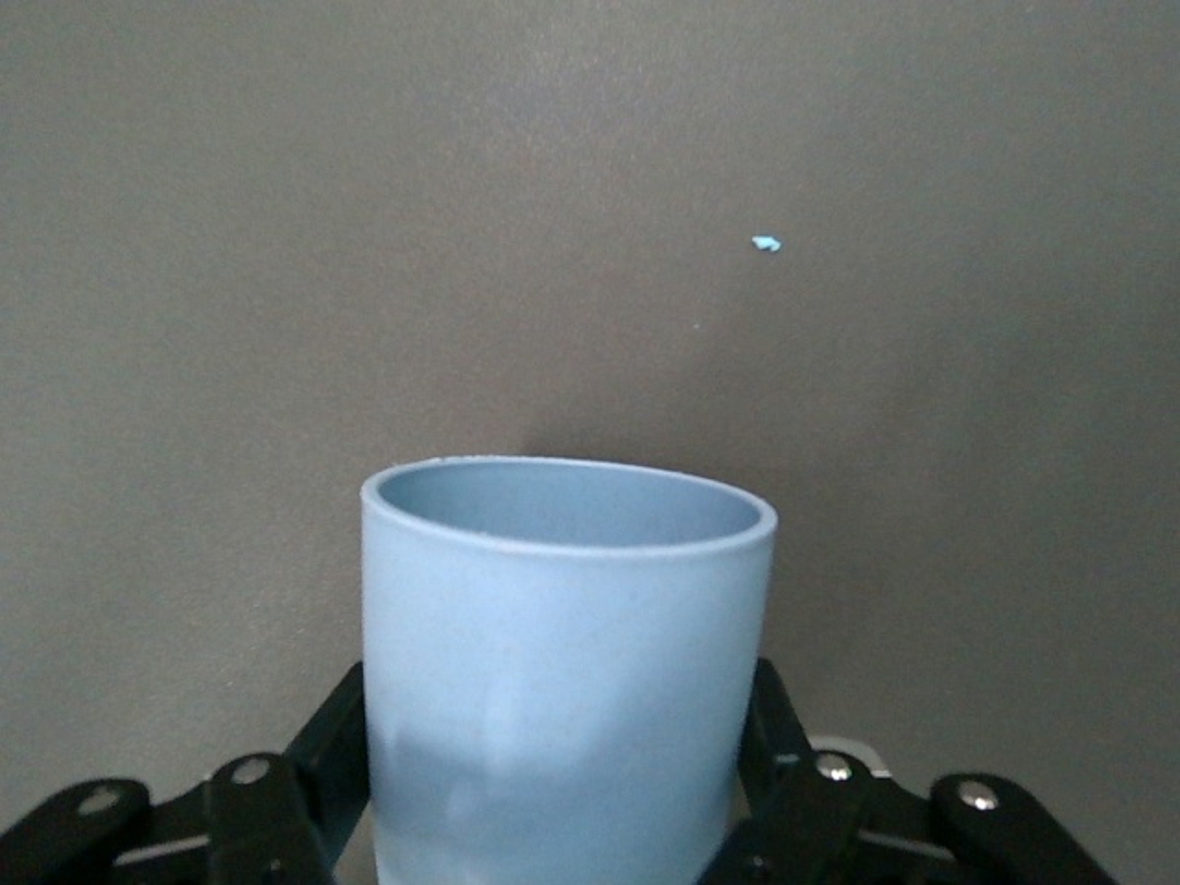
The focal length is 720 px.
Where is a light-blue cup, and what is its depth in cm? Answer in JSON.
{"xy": [563, 609], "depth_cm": 9.8}
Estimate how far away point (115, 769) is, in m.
0.185
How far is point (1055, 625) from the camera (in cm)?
18.6
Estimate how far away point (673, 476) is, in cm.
16.1
